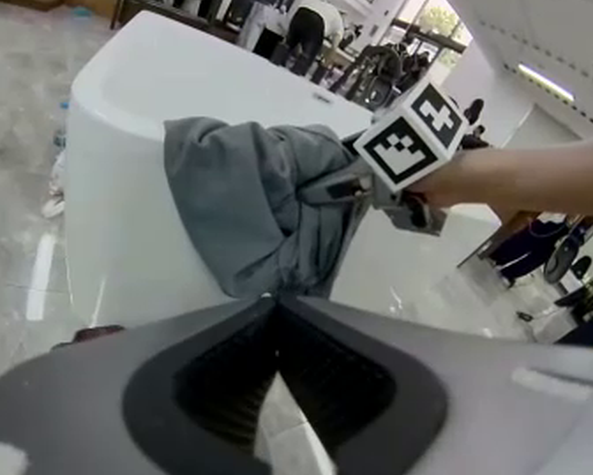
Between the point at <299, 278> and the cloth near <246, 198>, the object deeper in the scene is the point at <299, 278>.
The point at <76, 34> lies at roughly 1.220 m from the camera.
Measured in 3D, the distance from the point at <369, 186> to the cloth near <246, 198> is 0.140 m.
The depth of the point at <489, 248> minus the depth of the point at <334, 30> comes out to 0.582 m.
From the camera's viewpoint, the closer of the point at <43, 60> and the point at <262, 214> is the point at <262, 214>.
